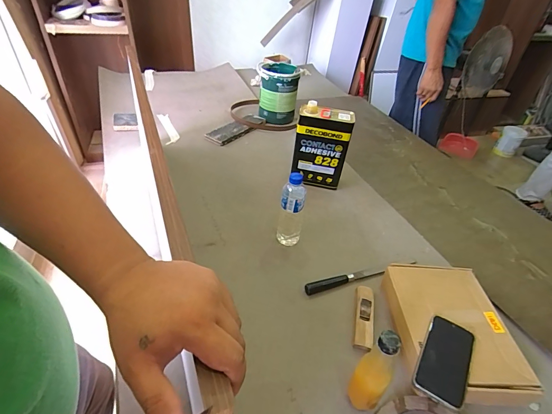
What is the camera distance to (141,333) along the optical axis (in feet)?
0.758

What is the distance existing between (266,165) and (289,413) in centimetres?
78.1

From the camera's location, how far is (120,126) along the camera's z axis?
119.8 centimetres

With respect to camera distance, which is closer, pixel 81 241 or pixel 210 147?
pixel 81 241

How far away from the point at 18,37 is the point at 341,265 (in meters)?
1.812

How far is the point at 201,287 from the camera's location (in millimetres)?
255

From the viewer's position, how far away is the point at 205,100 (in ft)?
4.876

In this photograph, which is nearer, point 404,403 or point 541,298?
point 404,403

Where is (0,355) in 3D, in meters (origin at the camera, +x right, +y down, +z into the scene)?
(-0.182, 0.098, 0.211)

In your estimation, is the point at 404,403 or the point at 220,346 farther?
the point at 404,403

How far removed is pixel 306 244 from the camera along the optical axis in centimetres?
84.4

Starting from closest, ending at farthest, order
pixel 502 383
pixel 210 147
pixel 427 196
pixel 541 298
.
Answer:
pixel 502 383
pixel 541 298
pixel 427 196
pixel 210 147

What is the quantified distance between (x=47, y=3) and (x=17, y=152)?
6.110 ft

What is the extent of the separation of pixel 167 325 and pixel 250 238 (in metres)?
0.612

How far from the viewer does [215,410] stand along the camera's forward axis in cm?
22.7

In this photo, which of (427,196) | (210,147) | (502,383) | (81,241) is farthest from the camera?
(210,147)

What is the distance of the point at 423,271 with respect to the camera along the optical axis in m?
0.718

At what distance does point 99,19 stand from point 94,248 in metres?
1.855

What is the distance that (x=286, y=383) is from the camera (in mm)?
575

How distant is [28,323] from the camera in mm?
240

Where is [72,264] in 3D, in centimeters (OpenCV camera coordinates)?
(-16.5, 4.6, 25.9)

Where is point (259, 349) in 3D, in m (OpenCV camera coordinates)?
(-0.031, 0.275, 0.618)

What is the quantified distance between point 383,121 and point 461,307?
40.36 inches
